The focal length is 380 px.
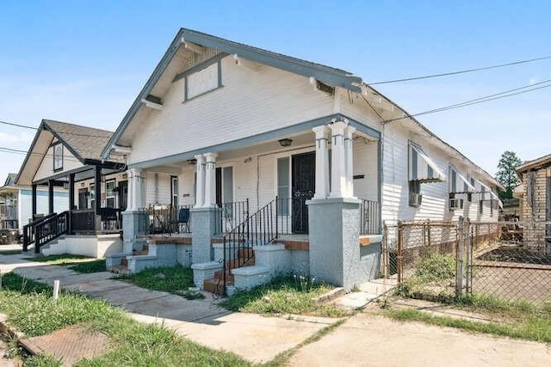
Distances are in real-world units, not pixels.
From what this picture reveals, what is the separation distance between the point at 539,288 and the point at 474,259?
2922 mm

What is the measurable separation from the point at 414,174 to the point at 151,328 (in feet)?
25.5

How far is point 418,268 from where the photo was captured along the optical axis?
836 centimetres

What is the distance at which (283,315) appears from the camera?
590cm

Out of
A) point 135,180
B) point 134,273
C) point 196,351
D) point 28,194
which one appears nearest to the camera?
point 196,351

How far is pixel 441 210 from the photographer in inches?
512

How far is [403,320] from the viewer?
5.36 metres

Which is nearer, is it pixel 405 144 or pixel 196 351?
pixel 196 351

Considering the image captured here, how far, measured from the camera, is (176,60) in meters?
10.9

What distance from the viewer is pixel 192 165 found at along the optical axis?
13.2m

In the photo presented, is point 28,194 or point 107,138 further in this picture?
point 28,194

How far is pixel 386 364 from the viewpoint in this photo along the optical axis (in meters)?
3.89

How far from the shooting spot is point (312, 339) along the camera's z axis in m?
4.70

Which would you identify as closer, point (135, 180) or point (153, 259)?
point (153, 259)

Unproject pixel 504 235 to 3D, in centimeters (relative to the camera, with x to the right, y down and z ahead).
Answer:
(1046, 240, 1755)

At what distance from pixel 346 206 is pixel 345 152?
3.91 feet

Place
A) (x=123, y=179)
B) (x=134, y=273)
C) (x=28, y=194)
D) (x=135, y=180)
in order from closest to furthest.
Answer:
(x=134, y=273) < (x=135, y=180) < (x=123, y=179) < (x=28, y=194)

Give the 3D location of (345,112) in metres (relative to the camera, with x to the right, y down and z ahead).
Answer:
(1.41, -1.43, 7.68)

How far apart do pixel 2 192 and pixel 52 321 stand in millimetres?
28108

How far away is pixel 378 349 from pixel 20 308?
18.0 ft

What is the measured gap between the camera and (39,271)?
11.4 metres

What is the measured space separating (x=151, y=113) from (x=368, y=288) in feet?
28.5

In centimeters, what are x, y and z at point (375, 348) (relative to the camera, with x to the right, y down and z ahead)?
(114, 188, 436)
